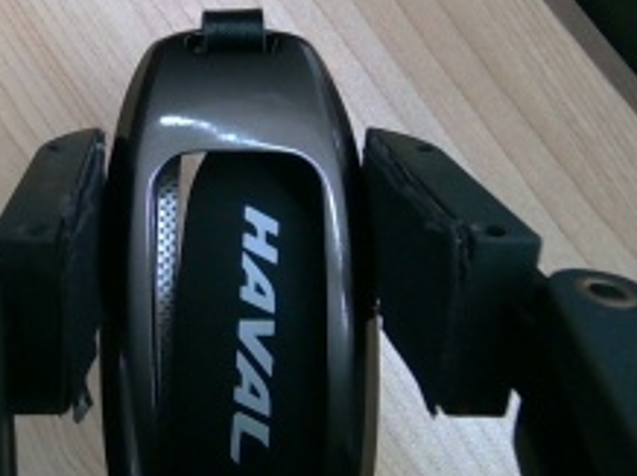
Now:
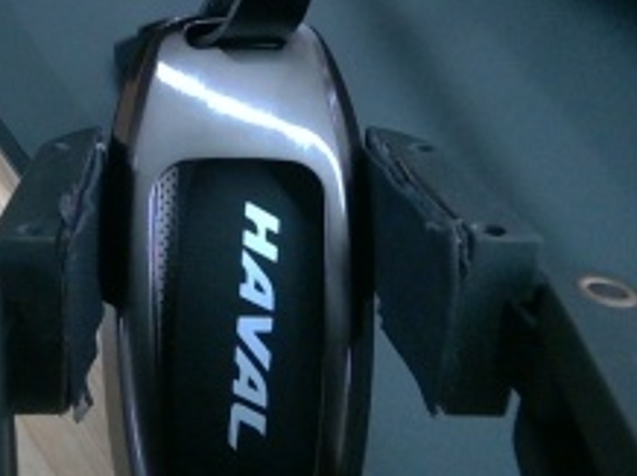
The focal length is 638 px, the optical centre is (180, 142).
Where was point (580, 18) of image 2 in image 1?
out of view
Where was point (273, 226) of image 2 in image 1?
moved
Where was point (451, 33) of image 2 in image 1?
out of view
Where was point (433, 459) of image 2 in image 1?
out of view
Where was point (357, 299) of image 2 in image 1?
on the gripper
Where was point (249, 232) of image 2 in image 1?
moved
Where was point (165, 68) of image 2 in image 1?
moved
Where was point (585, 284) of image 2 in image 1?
on the gripper
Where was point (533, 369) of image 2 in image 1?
on the gripper
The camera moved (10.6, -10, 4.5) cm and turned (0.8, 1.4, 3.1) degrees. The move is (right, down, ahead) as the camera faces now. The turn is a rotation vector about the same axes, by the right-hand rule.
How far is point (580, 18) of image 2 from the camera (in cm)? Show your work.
Same point in image 1: out of view, so can't triangulate
Estimated depth ≈ 16.1 cm
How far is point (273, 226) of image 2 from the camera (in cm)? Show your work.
Same point in image 1: it moved, so can't triangulate
Estimated depth ≈ 8.4 cm
